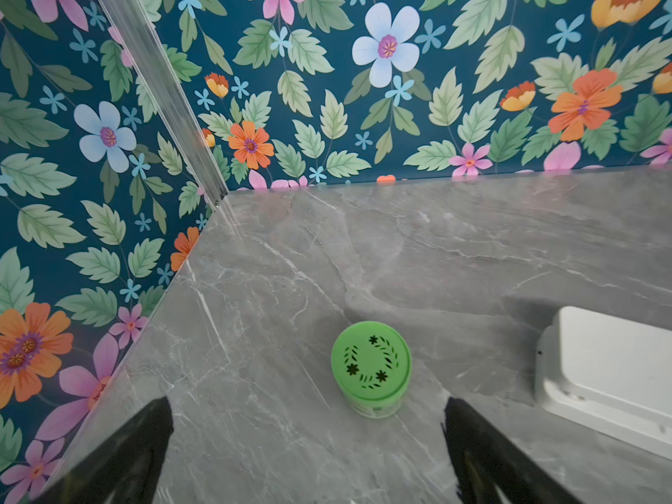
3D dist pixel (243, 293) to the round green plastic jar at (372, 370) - 21.4 centimetres
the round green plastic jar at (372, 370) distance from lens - 23.9 centimetres
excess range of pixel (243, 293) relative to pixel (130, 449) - 31.5 centimetres
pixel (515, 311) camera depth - 30.8 centimetres
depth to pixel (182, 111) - 48.0 centimetres
